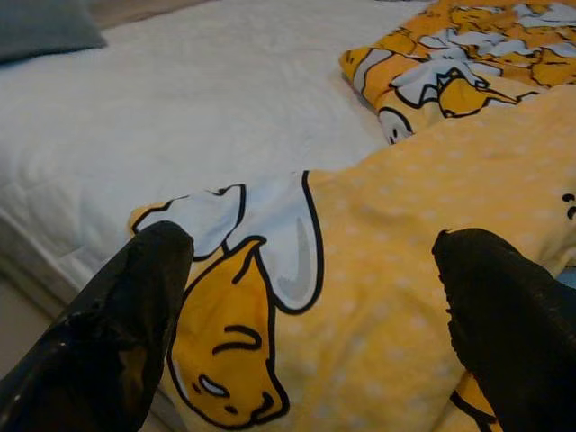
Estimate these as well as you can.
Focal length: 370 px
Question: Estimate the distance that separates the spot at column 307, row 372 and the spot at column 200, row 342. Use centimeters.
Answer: 9.5 centimeters.

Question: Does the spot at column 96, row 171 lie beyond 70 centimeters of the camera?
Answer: No.

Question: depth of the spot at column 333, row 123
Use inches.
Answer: 20.6 inches.

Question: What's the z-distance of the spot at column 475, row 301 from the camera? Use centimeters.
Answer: 8.4 centimeters.

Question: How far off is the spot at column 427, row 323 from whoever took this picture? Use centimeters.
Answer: 22.8 centimeters.

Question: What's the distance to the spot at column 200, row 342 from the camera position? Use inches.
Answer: 11.6 inches.

